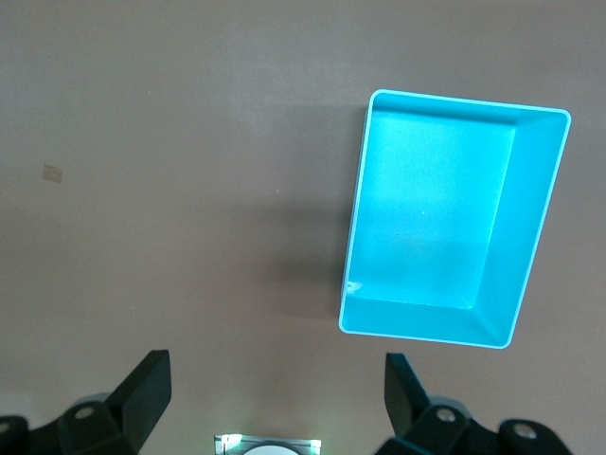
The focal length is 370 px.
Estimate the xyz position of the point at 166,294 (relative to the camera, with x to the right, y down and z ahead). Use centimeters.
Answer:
(-23.3, 10.9, 61.2)

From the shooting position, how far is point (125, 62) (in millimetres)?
525

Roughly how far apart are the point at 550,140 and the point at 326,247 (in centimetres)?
33.4

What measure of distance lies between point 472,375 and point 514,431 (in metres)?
0.621

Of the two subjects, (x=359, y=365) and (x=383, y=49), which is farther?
(x=359, y=365)

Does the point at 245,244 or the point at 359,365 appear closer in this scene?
the point at 245,244

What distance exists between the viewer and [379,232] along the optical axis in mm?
575

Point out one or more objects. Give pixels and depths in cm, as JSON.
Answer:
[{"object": "bin", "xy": [431, 218], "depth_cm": 56.7}]

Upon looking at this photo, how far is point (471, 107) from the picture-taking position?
45.6 cm

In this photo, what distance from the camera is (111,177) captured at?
0.567 meters

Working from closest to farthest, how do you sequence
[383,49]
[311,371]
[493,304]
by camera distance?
[383,49] < [493,304] < [311,371]

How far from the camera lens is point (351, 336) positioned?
24.46 inches

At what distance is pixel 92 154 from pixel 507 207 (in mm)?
630

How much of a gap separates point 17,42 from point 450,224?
27.21 inches

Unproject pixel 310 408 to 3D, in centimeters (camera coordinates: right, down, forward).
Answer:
(0.9, 32.4, 66.0)

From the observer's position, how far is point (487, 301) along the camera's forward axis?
0.564 metres

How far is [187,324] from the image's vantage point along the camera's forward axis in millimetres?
625

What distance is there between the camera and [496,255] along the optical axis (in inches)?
21.75
